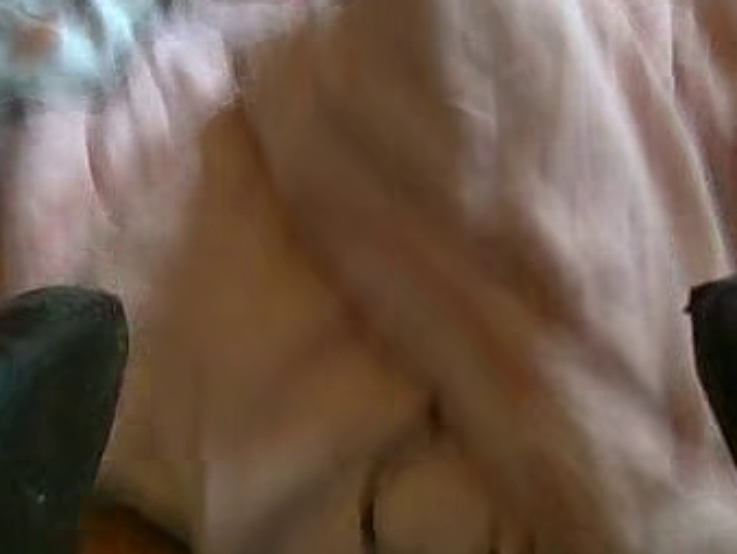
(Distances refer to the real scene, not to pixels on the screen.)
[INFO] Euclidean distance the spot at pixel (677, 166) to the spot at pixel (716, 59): 7 cm
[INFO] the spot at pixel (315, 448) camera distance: 26 cm
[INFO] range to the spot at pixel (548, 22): 24 cm
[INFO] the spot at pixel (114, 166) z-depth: 35 cm
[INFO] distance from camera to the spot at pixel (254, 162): 33 cm
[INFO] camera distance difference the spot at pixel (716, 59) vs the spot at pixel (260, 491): 4 cm
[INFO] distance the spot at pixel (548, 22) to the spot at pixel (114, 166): 19 cm
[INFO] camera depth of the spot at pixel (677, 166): 25 cm
